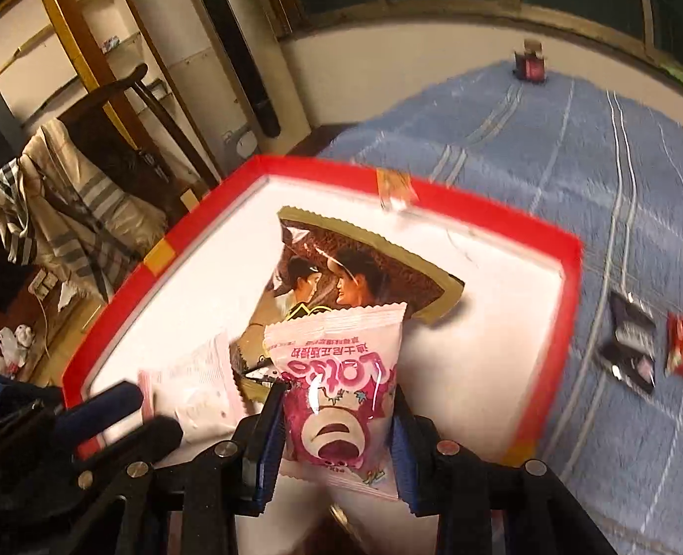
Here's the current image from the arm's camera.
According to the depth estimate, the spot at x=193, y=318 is 18.8 cm from the camera.
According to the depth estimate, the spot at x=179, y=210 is 66.3 cm from the camera.
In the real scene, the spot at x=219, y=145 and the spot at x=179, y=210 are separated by 139.3 cm, point to point.
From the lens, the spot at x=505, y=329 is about 13.4 cm away.
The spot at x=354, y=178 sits 21.0 cm from the camera.
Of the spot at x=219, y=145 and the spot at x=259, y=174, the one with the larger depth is the spot at x=219, y=145.
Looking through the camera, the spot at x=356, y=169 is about 20.4 cm away.
